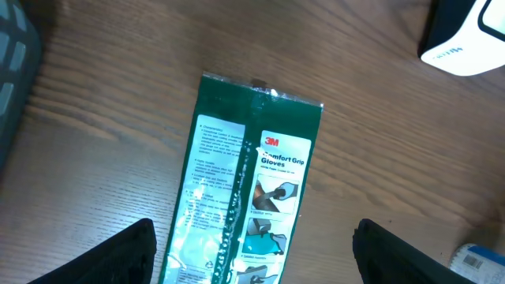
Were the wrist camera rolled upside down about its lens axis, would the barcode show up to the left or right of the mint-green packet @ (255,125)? left
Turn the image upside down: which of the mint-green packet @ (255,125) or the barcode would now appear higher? the barcode
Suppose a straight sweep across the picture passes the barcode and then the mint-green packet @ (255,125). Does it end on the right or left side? left
